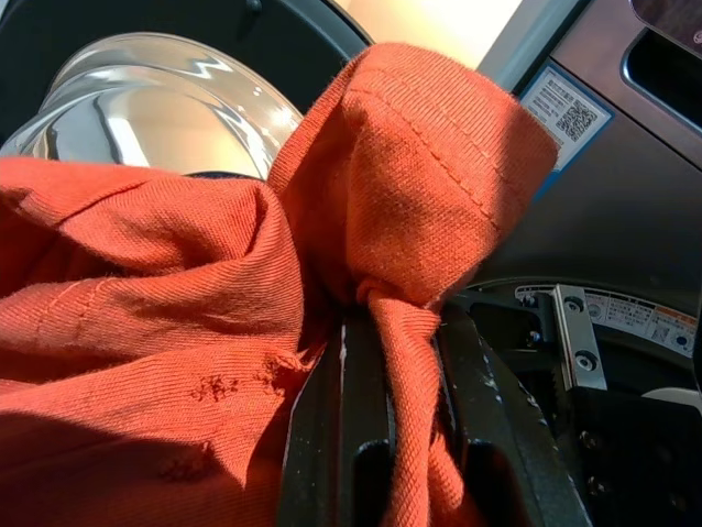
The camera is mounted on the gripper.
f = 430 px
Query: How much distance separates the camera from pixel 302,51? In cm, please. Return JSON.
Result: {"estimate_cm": 24.9}
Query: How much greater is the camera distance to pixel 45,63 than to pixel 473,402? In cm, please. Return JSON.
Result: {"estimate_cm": 21.1}
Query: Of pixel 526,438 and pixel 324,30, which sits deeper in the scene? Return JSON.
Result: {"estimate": "pixel 324,30"}
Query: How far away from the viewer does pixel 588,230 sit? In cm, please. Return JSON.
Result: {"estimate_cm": 28.2}
